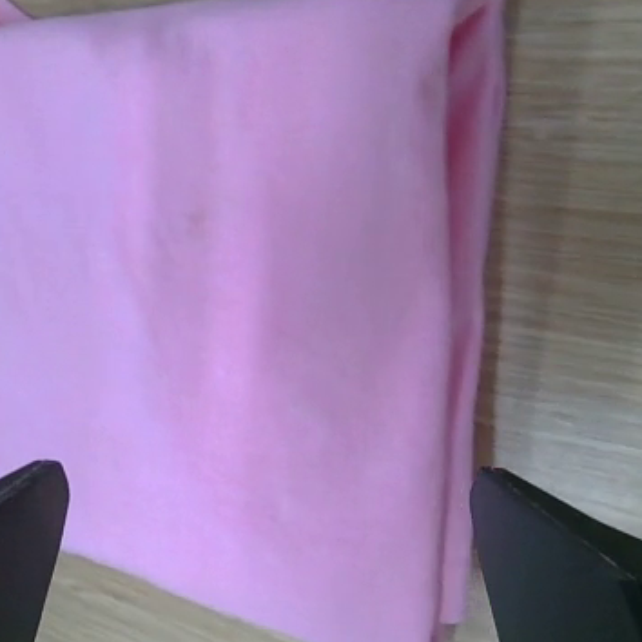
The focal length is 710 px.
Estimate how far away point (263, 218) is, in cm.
20.4
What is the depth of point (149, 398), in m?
0.25
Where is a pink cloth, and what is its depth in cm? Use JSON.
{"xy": [207, 211], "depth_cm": 21.4}
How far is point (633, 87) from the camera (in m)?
0.18
